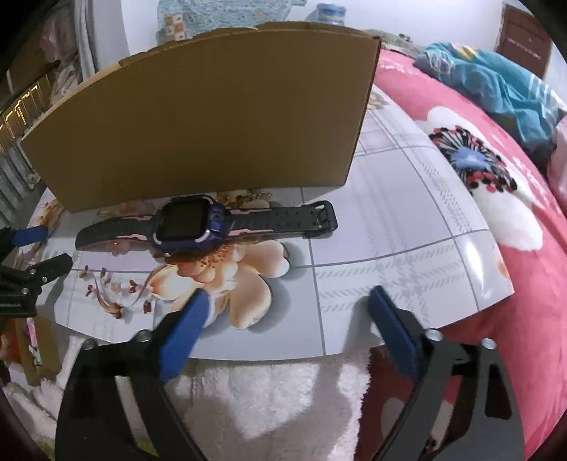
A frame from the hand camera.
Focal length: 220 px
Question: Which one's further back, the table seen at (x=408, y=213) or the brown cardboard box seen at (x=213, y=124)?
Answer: The table.

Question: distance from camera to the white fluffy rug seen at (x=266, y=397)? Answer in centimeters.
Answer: 10.0 centimeters.

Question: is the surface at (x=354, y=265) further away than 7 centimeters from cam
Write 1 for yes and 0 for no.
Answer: 1

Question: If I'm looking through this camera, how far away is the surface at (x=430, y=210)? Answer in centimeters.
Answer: 13.9 centimeters.

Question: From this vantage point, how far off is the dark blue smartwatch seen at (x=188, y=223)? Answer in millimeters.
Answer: 130 millimeters.

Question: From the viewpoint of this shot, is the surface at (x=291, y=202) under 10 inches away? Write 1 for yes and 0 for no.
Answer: 1

